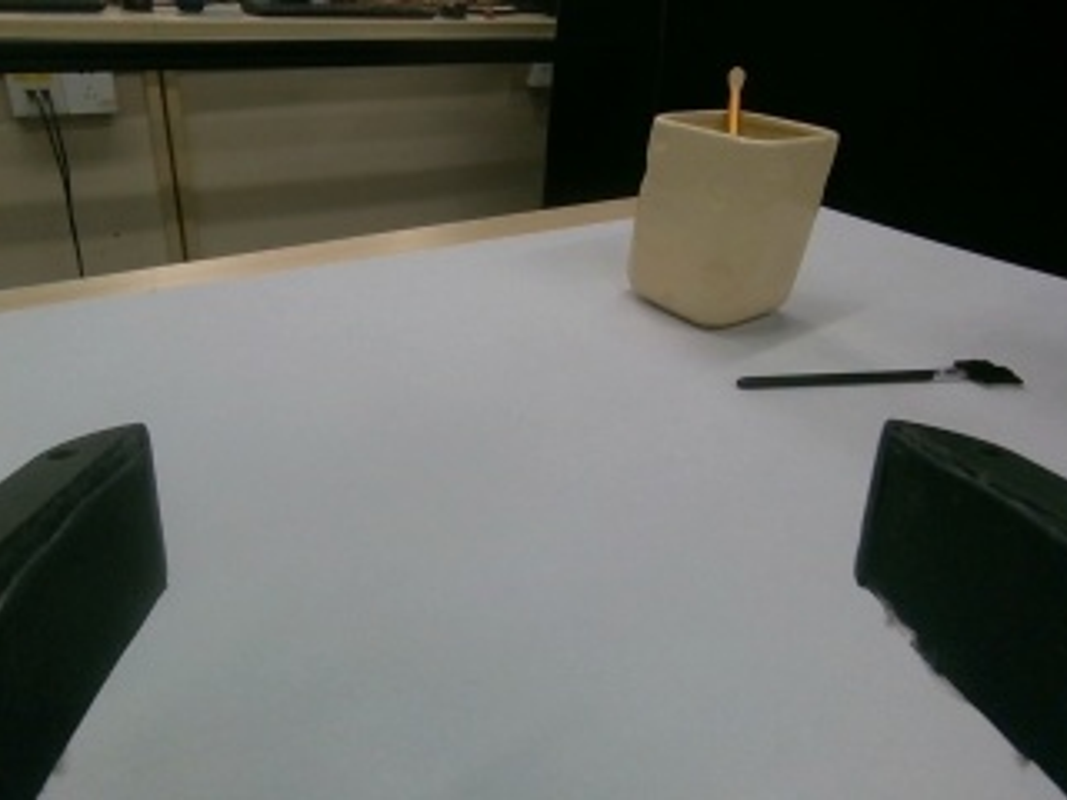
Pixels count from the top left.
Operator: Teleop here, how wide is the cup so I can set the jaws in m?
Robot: 0.097 m.
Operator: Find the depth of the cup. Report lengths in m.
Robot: 0.384 m.
